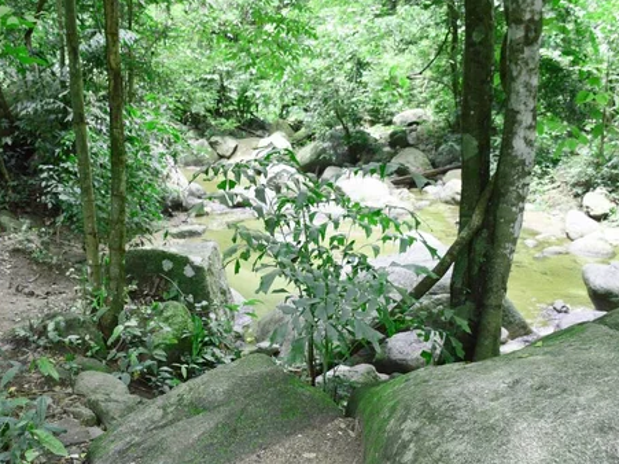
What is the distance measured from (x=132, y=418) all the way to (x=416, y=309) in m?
2.30

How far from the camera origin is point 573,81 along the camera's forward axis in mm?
11036

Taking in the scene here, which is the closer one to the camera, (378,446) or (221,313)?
(378,446)

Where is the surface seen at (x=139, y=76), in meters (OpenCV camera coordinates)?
(-2.15, -1.97, 6.80)

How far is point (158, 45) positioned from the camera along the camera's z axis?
863cm

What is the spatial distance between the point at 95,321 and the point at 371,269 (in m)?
2.26

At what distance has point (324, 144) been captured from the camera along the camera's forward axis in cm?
1660

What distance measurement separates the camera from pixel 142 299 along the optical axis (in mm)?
5199

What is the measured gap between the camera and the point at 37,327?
3.88 m

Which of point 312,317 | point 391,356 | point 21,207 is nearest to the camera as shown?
point 312,317

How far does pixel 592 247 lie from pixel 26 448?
375 inches

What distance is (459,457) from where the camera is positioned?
1.68 meters

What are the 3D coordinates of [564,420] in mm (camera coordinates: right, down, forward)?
(741, 550, 1649)

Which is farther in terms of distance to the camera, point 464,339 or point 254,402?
point 464,339

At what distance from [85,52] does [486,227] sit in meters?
5.54

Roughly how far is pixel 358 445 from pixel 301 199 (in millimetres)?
1168

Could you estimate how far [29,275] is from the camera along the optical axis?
5.60 meters

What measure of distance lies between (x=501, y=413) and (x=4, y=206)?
6975 millimetres

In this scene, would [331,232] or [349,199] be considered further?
[331,232]

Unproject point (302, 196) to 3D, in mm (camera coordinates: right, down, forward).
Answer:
(-36, -170, 2668)

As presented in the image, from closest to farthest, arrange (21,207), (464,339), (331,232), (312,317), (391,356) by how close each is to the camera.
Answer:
(312,317) → (464,339) → (391,356) → (21,207) → (331,232)

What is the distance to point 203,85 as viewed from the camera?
2024cm

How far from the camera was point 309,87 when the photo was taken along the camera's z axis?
15.8 m
